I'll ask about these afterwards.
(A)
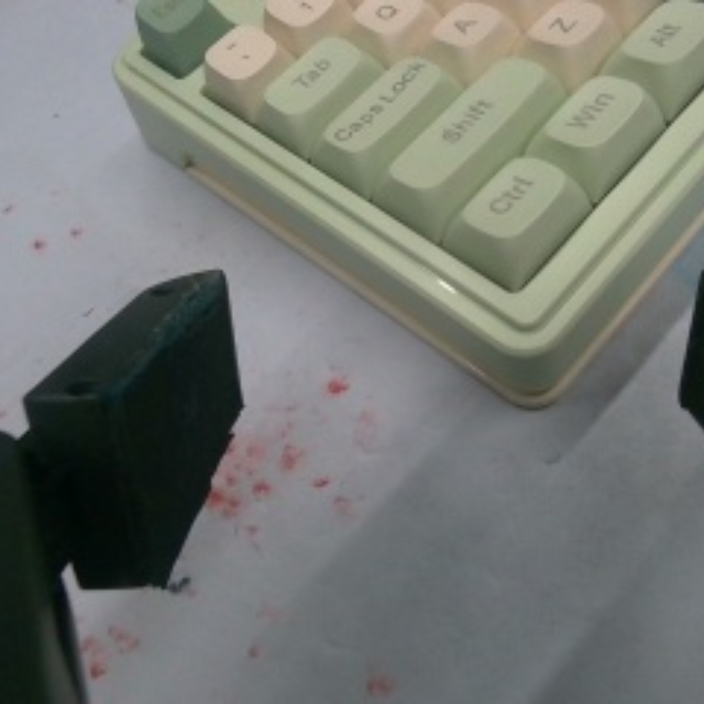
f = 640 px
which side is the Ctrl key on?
right
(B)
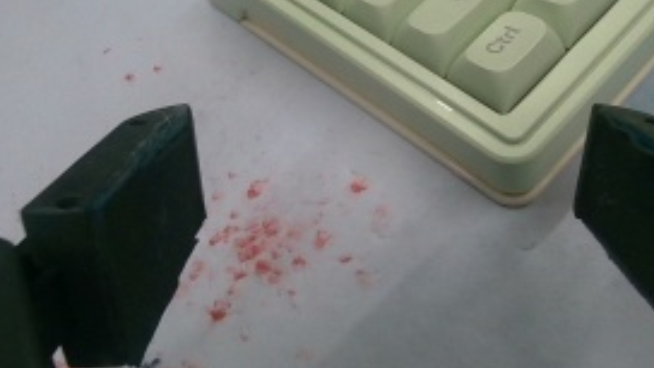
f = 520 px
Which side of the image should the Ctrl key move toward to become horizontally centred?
left
